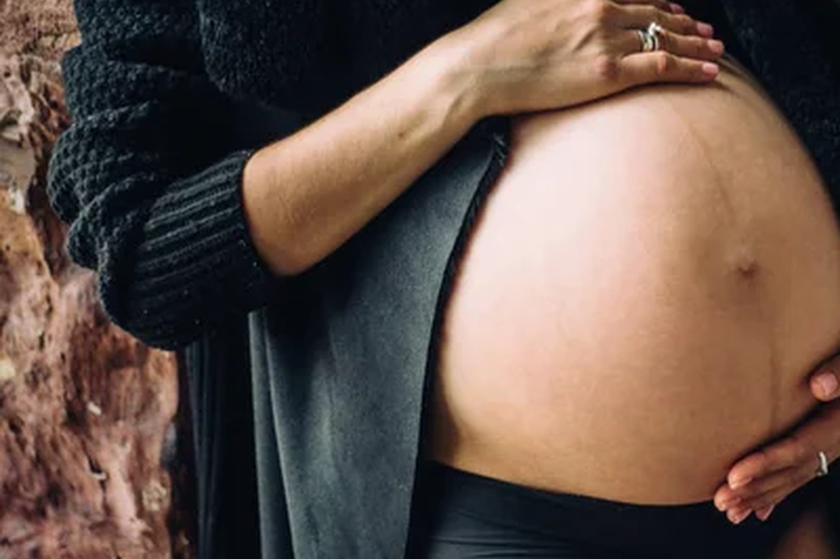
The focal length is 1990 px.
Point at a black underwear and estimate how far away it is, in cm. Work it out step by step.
Location: (578, 536)
Opposite edges: (414, 524), (771, 545)
Size in pixels = √((771 - 414)² + (545 - 524)²) = 358 px
True size ≈ 26.0 cm
Depth = focal length · true size / size in pixels = 1990 · 26.0 / 358 = 144.5 cm
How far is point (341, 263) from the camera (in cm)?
148.4
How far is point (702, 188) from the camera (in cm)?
142.7
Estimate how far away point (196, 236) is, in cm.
140.4
